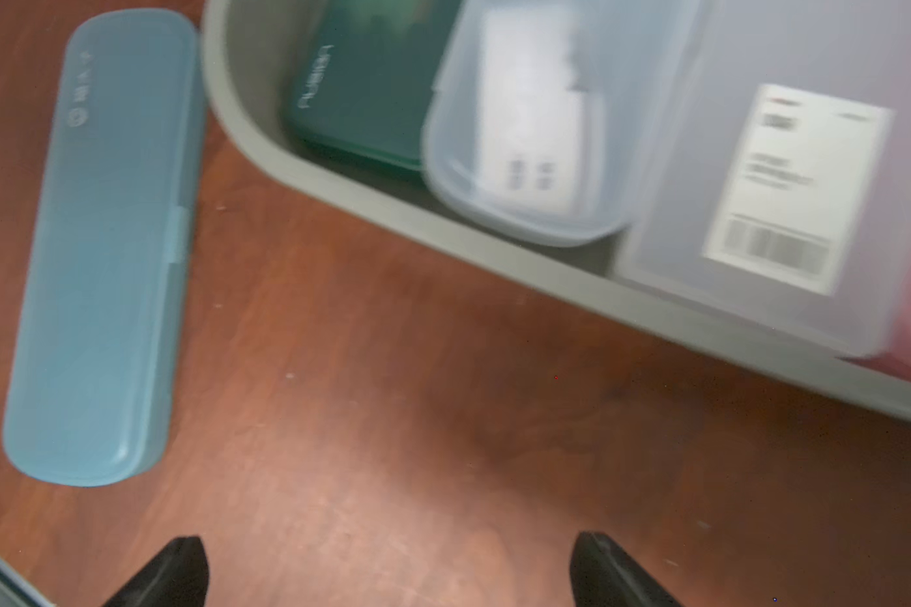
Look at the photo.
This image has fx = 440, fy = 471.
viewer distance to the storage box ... 16 centimeters
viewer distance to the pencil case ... 21 centimeters
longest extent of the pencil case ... 22 centimeters
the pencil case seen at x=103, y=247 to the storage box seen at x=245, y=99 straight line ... 11 centimeters
